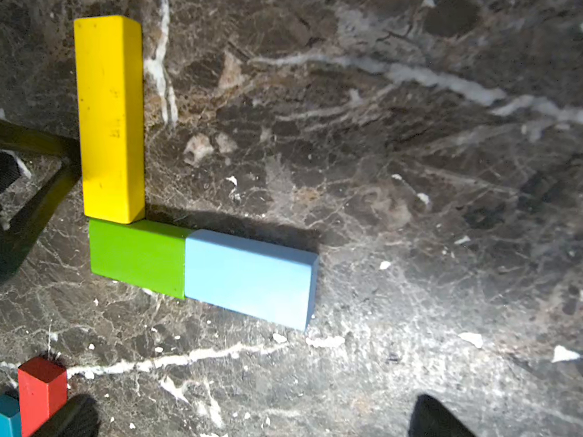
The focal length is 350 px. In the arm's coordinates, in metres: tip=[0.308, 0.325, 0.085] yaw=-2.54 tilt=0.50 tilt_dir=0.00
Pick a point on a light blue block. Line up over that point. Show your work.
Light blue block: at (250, 277)
Spot straight below the gripper: (308, 311)
Gap right in the picture ≈ -0.026 m
Gap up in the picture ≈ 0.010 m
Picture right, in the arm's axes = (cos(yaw), sin(yaw)) = (cos(-2.54), sin(-2.54)) = (-0.824, -0.566)
Picture up, in the arm's axes = (-sin(yaw), cos(yaw)) = (0.566, -0.824)
Move = gap right × picture right + gap up × picture up = -0.026 × (-0.824, -0.566) + 0.010 × (0.566, -0.824) = (0.027, 0.006) m
Goal = tip + move = (0.308, 0.325) + (0.027, 0.006) = (0.335, 0.331) m
Distance to move = √(0.027² + 0.006²) = 0.028 m
Lined up before moving (within 0.02 m)? 0.028 ≥ 0.02, so no
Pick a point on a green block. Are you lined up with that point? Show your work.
Green block: at (137, 253)
Spot straight below the gripper: (308, 311)
Gap right in the picture ≈ -0.086 m
Gap up in the picture ≈ 0.013 m
Picture right, in the arm's axes = (cos(yaw), sin(yaw)) = (cos(-2.54), sin(-2.54)) = (-0.824, -0.566)
Picture up, in the arm's axes = (-sin(yaw), cos(yaw)) = (0.566, -0.824)
Move = gap right × picture right + gap up × picture up = -0.086 × (-0.824, -0.566) + 0.013 × (0.566, -0.824) = (0.078, 0.038) m
Goal = tip + move = (0.308, 0.325) + (0.078, 0.038) = (0.386, 0.363) m
Distance to move = √(0.078² + 0.038²) = 0.087 m
Lined up (within 0.02 m)? 0.087 ≥ 0.02, so no
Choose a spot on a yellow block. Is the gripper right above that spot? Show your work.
Yellow block: at (109, 36)
Spot straight below the gripper: (308, 311)
Gap right in the picture ≈ -0.095 m
Gap up in the picture ≈ 0.108 m
Picture right, in the arm's axes = (cos(yaw), sin(yaw)) = (cos(-2.54), sin(-2.54)) = (-0.824, -0.566)
Picture up, in the arm's axes = (-sin(yaw), cos(yaw)) = (0.566, -0.824)
Move = gap right × picture right + gap up × picture up = -0.095 × (-0.824, -0.566) + 0.108 × (0.566, -0.824) = (0.139, -0.035) m
Goal = tip + move = (0.308, 0.325) + (0.139, -0.035) = (0.447, 0.290) m
Distance to move = √(0.139² + (-0.035)²) = 0.143 m
Lined up (within 0.02 m)? 0.143 ≥ 0.02, so no
